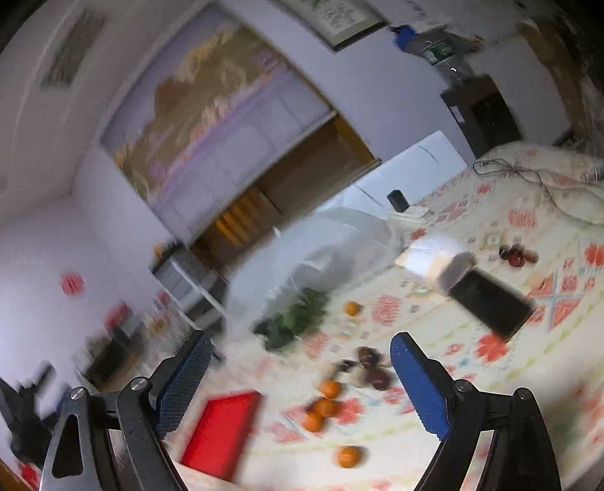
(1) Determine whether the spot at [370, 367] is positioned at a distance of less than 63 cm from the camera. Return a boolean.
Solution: True
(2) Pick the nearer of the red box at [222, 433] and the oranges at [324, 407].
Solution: The oranges.
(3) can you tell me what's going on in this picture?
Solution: a tilted view of a room with a gripper reaching over a table that has a floral patterned cloth, some orange fruits, dark round items, leafy greens and a flat red object on it.
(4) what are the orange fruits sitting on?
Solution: a patterned tablecloth
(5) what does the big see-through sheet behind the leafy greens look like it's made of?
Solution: clear plastic
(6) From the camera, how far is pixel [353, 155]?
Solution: Approx. 160.4 cm.
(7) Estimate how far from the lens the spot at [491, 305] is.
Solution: Approx. 30.4 cm.
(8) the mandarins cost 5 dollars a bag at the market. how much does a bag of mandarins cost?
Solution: a bag of mandarins costs 5 dollars.
